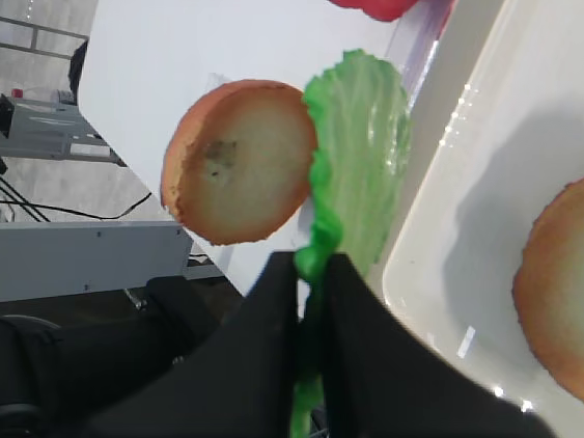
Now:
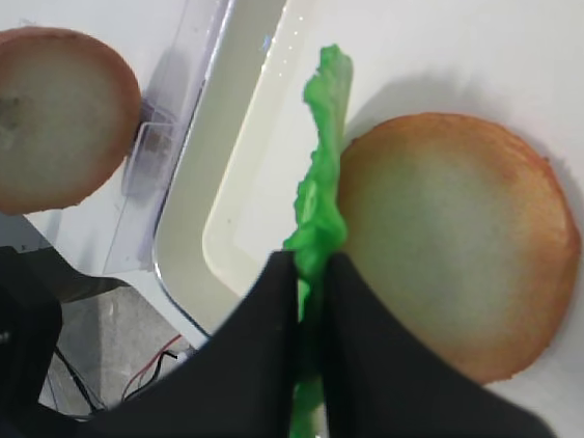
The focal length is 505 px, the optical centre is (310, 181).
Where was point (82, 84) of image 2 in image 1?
[283, 130]
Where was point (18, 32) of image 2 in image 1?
[240, 85]
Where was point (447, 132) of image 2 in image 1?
out of view
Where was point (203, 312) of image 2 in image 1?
hidden
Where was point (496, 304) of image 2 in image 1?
out of view
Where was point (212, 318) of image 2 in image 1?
hidden
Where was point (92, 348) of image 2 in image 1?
hidden
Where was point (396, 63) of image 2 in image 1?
out of view
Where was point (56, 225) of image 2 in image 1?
[229, 258]
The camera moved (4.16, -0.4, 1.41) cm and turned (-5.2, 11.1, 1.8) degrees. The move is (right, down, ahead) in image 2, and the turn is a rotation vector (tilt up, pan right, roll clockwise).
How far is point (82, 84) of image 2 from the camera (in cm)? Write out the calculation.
Same point in image 1: (283, 130)
Lens distortion: small
Corrected for the turn = (283, 130) rotated by (5.2, -11.1, -1.8) degrees = (179, 83)
Shift in x = 179 - 82 = 97 px
Pixels from centre = 179 - 310 = -131 px
Depth = (focal length * move right - pixels from centre * move ahead) / shift = (505 * 4.16 - (-131) * 1.41) / 97 = (2100.8 - (-184.71)) / 97 = 2285.51 / 97 = 23.6 cm
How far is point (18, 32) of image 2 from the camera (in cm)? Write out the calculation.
Same point in image 1: (240, 85)
Lens distortion: small
Corrected for the turn = (240, 85) rotated by (5.2, -11.1, -1.8) degrees = (129, 34)
Shift in x = 129 - 18 = 111 px
Pixels from centre = 129 - 310 = -181 px
Depth = (focal length * move right - pixels from centre * move ahead) / shift = (505 * 4.16 - (-181) * 1.41) / 111 = (2100.8 - (-255.21)) / 111 = 2356.01 / 111 = 21.2 cm
